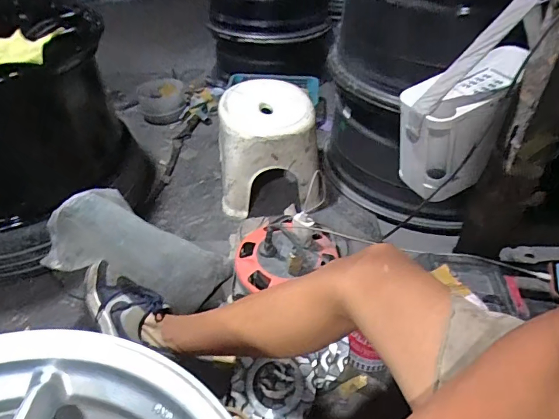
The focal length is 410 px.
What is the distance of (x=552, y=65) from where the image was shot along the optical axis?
0.498 m

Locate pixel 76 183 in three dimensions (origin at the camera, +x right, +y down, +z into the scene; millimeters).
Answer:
(-447, -57, 907)

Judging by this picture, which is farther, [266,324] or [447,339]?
[266,324]

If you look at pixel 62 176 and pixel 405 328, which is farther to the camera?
pixel 62 176

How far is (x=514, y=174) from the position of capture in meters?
0.588

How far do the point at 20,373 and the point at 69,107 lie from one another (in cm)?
60.7

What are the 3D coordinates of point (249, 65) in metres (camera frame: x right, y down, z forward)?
(-0.091, -0.441, 1.254)

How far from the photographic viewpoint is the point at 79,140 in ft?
2.859

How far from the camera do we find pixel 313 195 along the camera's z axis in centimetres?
102.6

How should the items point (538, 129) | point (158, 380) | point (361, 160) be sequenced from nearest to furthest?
point (158, 380) → point (538, 129) → point (361, 160)

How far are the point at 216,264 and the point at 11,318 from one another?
1.328 feet

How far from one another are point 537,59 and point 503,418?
0.416m

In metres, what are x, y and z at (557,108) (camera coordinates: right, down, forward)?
(0.363, -0.131, 0.537)

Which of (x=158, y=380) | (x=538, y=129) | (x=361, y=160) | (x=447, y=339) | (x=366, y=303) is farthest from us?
(x=361, y=160)

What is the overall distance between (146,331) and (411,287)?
42.5cm

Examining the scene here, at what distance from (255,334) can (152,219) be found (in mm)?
495

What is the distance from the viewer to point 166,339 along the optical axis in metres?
0.657

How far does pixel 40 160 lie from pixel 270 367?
622 mm

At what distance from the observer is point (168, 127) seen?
1.197 meters

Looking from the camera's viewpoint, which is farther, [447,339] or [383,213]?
[383,213]

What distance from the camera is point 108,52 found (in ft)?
4.171

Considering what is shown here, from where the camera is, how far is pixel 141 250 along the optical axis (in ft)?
2.290

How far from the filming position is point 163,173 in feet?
3.551
